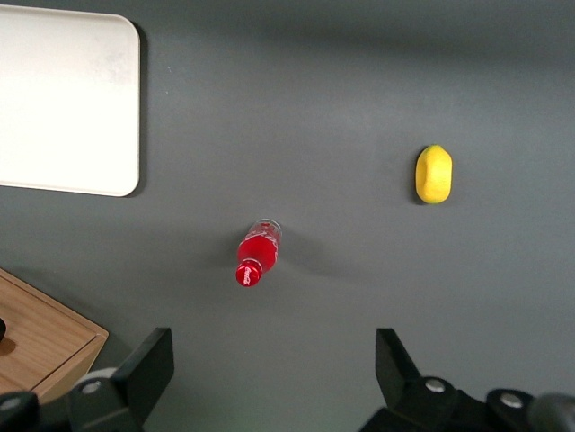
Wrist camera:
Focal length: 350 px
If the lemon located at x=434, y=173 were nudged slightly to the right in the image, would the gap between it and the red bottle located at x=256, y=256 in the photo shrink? no
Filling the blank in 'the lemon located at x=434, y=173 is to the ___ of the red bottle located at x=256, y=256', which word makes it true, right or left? right
